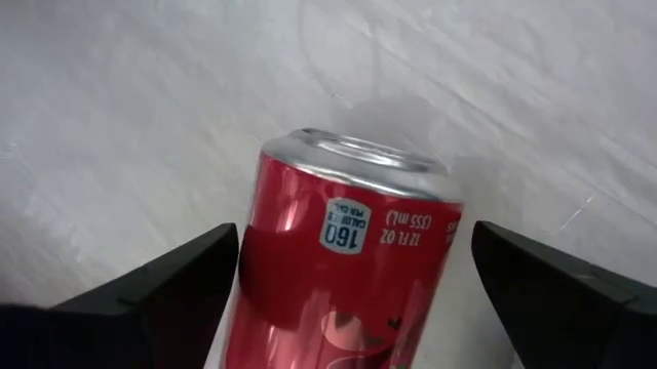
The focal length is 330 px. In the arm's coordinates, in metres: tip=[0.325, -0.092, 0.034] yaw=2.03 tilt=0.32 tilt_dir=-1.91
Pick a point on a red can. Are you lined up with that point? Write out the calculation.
Red can: at (344, 271)
Going straight down, the gripper lands at: (358, 240)
Gap right in the image ≈ 0.000 m
Gap up in the image ≈ 0.001 m
Image right, in the arm's axes = (cos(yaw), sin(yaw)) = (cos(2.03), sin(2.03)) = (-0.443, 0.896)
Image up, in the arm's axes = (-sin(yaw), cos(yaw)) = (-0.896, -0.443)
Move = gap right × image right + gap up × image up = 0.000 × (-0.443, 0.896) + 0.001 × (-0.896, -0.443) = (-0.001, 0.000) m
New position = tip + move = (0.325, -0.092) + (-0.001, 0.000) = (0.324, -0.092) m
Length of the move = √((-0.001)² + 0.000²) = 0.001 m
Lined up (within 0.02 m)? 0.001 < 0.02, so yes
